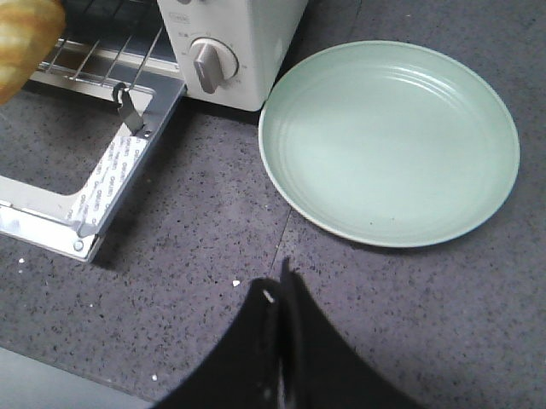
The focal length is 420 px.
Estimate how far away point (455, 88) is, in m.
0.360
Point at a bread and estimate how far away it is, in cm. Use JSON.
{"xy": [31, 23], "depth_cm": 28.9}
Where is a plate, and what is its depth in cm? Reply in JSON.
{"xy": [389, 144], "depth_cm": 34.9}
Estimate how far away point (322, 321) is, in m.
0.088
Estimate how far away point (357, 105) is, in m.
0.369
